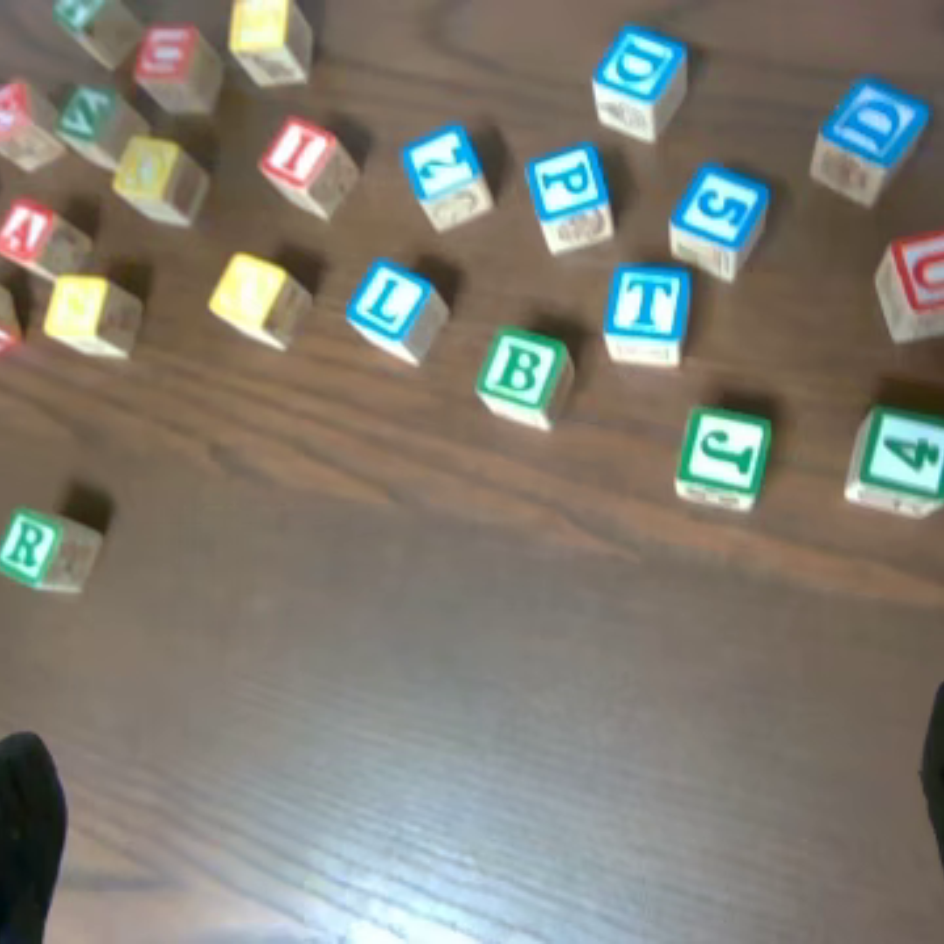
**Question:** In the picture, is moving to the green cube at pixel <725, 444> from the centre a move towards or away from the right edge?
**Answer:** towards

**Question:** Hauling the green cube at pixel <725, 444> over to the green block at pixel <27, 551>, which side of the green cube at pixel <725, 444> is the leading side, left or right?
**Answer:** left

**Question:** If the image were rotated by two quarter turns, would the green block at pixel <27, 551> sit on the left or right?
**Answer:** right

